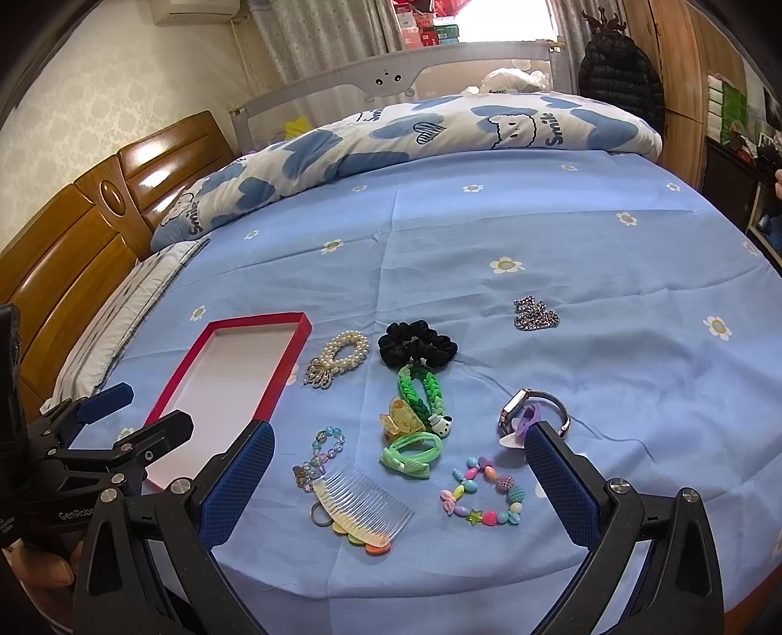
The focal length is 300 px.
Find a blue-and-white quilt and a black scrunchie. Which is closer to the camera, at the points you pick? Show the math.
Blue-and-white quilt: pixel (400, 133), depth: about 77.1 cm
Black scrunchie: pixel (405, 342), depth: about 34.6 cm
Depths: 34.6 < 77.1
Closer: black scrunchie
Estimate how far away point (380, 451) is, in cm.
26.3
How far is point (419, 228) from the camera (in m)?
0.530
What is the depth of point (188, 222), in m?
0.856
